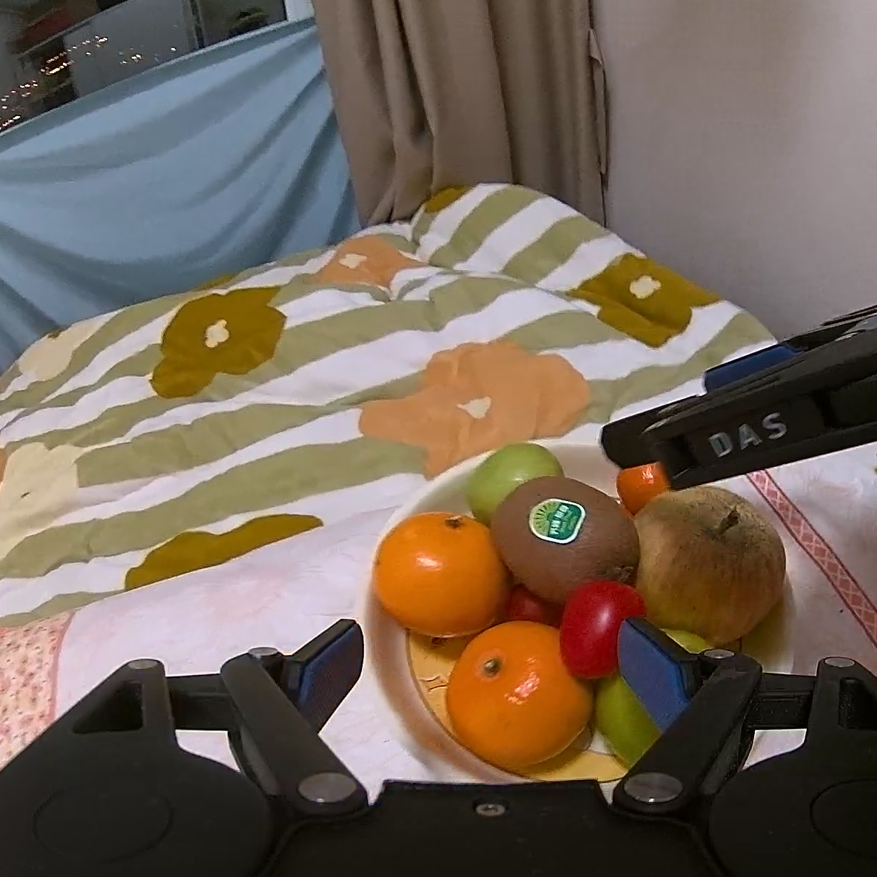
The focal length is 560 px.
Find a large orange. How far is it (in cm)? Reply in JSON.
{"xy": [519, 709], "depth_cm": 19.1}
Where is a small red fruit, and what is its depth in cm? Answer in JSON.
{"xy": [596, 609], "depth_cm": 18.6}
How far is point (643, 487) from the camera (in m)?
0.263
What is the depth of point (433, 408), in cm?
67.5
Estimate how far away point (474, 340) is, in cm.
75.2
